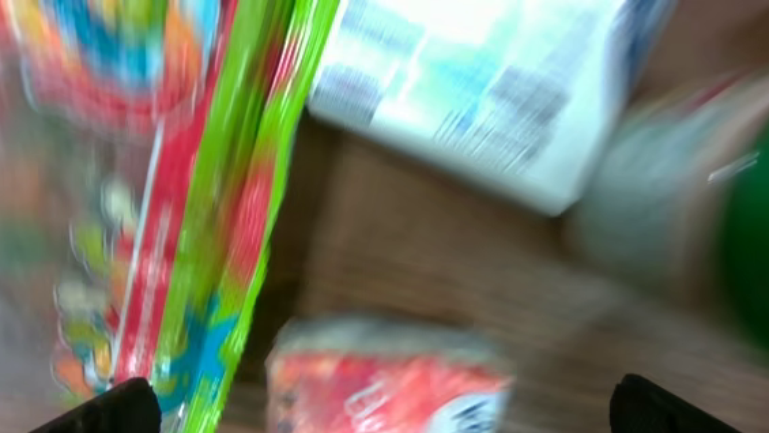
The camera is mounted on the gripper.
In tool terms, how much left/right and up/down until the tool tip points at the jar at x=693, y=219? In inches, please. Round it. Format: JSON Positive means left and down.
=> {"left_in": -3, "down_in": -1}
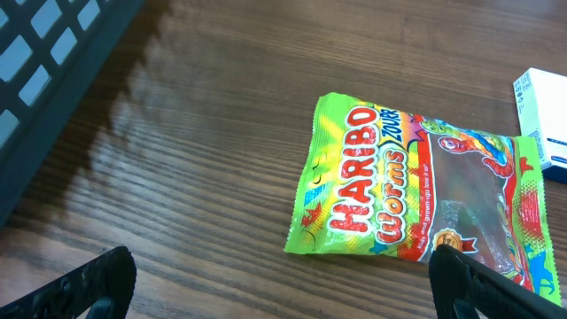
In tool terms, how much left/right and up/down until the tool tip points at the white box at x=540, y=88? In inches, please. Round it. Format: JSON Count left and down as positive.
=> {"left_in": -9, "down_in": -1}
